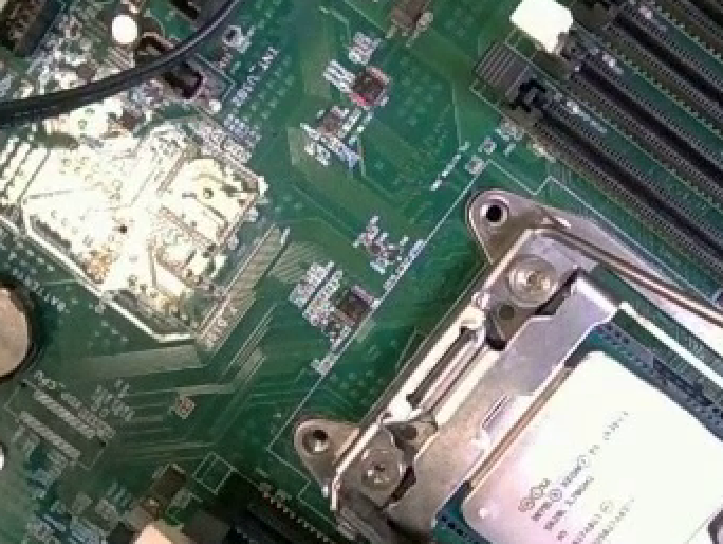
Prompt: Depth estimate for the motherboard at column 322, row 77, please. Tell me briefly.
Response: The depth is 6.1 inches.

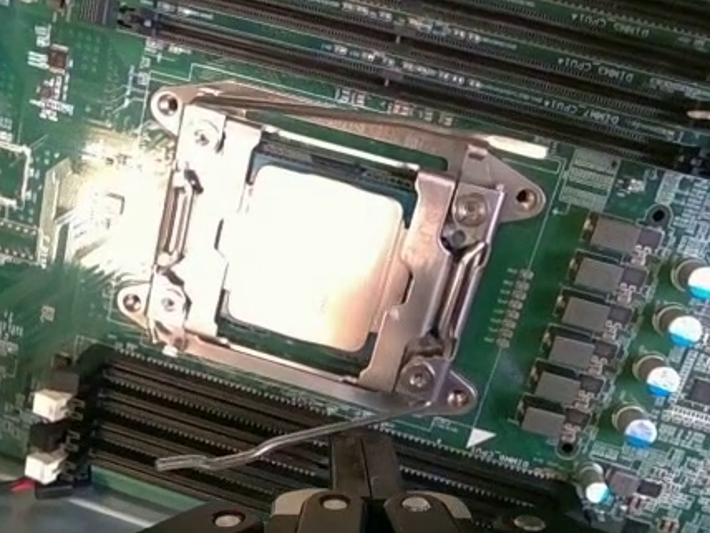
Prompt: Depth estimate for the memory slot bank at column 279, row 424, please. Tell me briefly.
Response: The depth is 7.2 inches.

